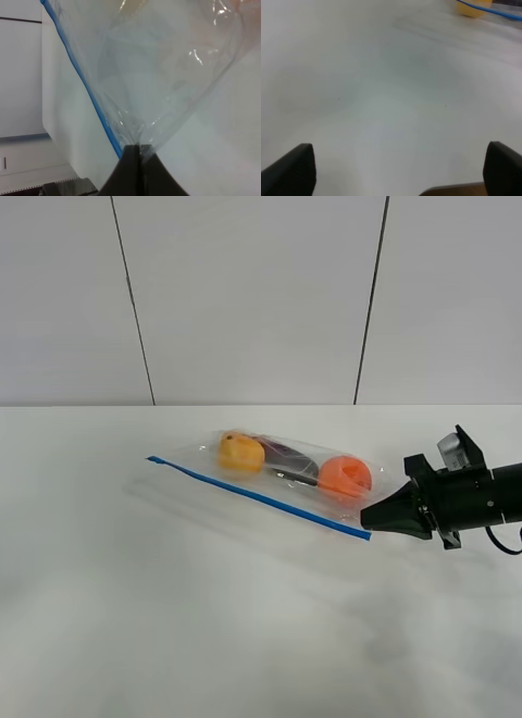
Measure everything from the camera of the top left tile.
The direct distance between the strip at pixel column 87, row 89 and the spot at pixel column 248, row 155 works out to 31 centimetres.
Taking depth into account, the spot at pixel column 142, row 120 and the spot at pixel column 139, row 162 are 21 centimetres apart.
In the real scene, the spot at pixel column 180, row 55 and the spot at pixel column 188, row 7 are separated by 5 centimetres, point to point.
